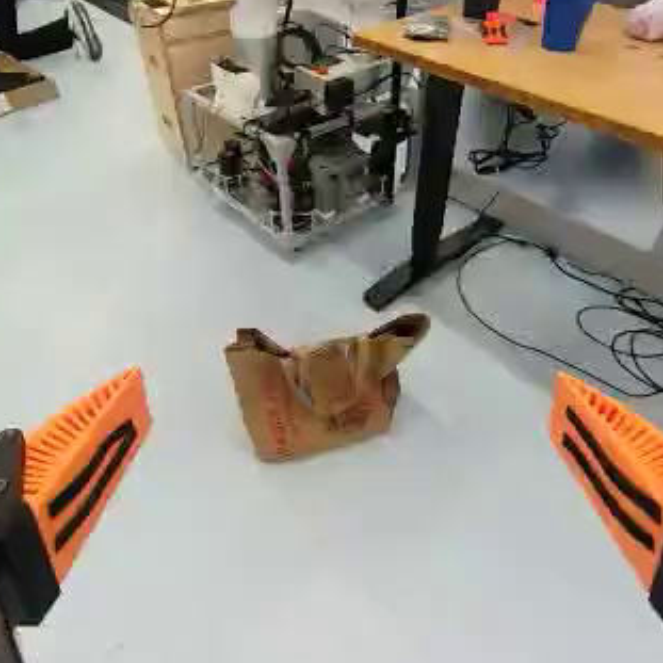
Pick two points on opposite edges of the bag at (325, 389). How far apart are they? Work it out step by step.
Actual size ≈ 33.2 cm
Edges: (237, 397), (400, 383)
Size in the image = √((400 - 237)² + (397 - 383)²) = 164 px
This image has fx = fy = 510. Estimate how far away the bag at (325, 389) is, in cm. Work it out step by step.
Depth = focal length × actual size / size in the image = 510 × 33.2 / 164 = 103.2 cm
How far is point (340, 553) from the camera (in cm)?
92.0
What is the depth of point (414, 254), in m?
1.436
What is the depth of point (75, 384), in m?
1.197
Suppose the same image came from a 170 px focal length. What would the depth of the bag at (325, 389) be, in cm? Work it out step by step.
Depth = focal length × actual size / size in the image = 170 × 33.2 / 164 = 34.4 cm
